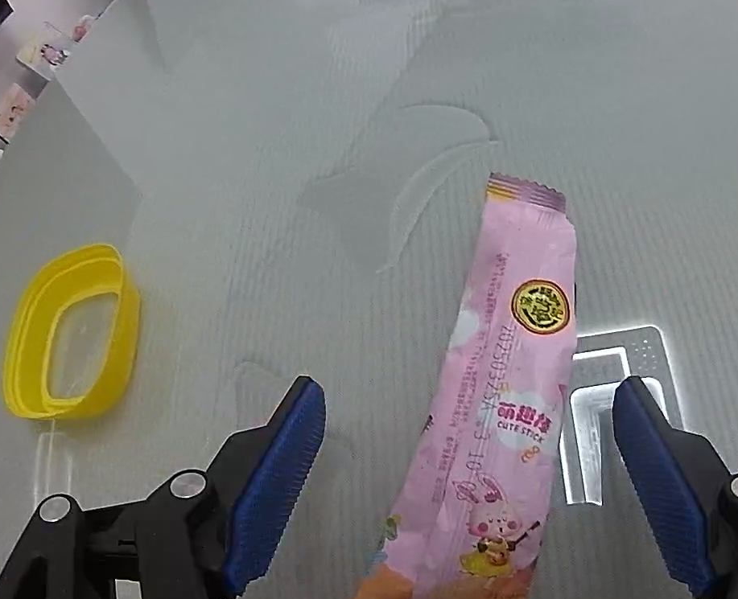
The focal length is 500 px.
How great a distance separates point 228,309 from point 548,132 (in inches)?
5.52

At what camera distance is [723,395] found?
114 mm

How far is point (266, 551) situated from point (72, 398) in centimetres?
14.3

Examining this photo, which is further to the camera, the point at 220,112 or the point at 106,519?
the point at 220,112

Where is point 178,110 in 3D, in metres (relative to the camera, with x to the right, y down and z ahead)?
(-0.116, -0.106, 0.259)

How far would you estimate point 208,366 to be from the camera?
167 millimetres

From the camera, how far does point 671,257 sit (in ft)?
0.456

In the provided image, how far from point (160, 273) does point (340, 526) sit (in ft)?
0.413

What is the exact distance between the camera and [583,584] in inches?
4.09

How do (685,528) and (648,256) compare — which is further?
(648,256)

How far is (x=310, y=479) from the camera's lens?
13.9 cm

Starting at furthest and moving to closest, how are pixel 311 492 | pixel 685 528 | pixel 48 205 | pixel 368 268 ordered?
pixel 48 205 > pixel 368 268 > pixel 311 492 > pixel 685 528

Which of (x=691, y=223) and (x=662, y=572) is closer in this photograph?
(x=662, y=572)

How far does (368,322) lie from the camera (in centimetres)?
15.9

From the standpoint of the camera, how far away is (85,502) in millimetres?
155

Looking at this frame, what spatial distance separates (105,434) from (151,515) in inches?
4.51

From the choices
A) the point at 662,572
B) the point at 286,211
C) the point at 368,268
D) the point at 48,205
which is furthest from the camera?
the point at 48,205

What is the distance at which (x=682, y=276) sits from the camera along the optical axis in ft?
0.443

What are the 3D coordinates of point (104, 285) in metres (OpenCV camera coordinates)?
(-0.119, -0.004, 0.198)

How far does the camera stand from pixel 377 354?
15.2 cm

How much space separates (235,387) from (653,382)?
131mm

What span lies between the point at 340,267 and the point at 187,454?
0.084 metres

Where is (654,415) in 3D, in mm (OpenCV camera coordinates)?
(59, 26, 90)
